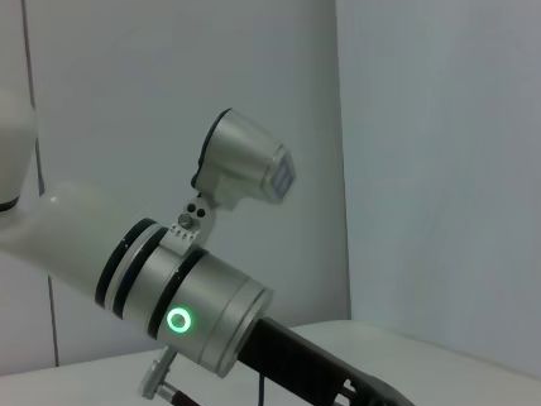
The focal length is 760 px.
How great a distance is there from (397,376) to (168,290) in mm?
422

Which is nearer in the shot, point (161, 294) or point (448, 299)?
point (161, 294)

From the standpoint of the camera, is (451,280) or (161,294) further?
(451,280)

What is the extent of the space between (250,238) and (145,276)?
1.739 ft

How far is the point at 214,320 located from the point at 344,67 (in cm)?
61.1

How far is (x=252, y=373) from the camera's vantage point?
0.792 meters

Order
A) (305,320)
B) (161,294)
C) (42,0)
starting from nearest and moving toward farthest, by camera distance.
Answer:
(161,294) → (42,0) → (305,320)

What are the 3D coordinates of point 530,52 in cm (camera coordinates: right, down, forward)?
(23.3, -13.5, 70.4)

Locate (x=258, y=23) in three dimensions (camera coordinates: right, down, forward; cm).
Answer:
(-1.4, -21.3, 92.2)

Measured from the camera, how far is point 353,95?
0.955 metres

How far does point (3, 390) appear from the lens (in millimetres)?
756

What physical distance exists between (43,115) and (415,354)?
479 mm

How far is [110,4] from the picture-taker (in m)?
0.833

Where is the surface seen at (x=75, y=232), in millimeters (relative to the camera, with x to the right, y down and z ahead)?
(-108, 16, 423)

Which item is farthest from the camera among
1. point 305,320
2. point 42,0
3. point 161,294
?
point 305,320

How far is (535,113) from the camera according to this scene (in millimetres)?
706

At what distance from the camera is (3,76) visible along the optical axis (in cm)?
78.7

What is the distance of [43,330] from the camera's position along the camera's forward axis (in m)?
0.829

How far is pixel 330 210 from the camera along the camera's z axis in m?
1.003

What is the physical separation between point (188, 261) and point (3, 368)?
1.559 feet

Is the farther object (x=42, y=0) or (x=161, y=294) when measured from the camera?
(x=42, y=0)

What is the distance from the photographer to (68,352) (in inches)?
33.30

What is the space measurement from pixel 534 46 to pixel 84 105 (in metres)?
0.455
